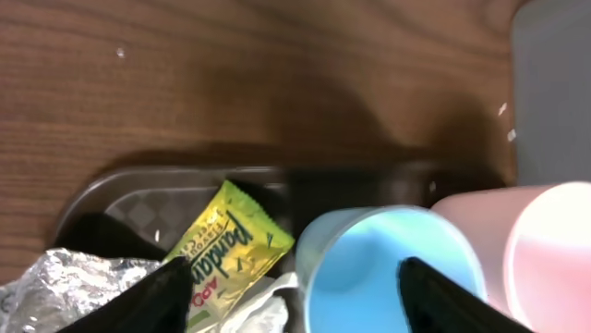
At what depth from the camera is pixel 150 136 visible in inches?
7.17

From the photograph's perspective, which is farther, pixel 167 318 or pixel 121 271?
pixel 121 271

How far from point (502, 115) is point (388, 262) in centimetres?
14.9

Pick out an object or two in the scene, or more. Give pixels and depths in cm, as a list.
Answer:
- blue cup (388, 272): 17.4 cm
- foil (75, 287): 14.9 cm
- yellow wrapper (231, 252): 17.1 cm

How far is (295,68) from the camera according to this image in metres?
0.200

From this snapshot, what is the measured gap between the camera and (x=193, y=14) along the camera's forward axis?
0.191m

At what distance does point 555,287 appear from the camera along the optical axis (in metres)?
0.156

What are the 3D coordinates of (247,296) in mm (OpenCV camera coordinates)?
(-27, 70, 162)

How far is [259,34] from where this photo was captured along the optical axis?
0.197 meters

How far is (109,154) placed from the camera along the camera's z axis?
17.7 centimetres

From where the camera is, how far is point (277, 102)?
0.197 meters

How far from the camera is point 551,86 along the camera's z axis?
0.203 meters

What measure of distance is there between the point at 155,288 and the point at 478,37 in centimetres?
26.4

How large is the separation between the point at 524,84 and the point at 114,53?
285 mm

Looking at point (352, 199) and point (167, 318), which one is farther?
point (352, 199)

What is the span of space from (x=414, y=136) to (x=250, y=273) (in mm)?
143

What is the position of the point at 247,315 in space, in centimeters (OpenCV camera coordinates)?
(-2.7, 7.8, 15.8)
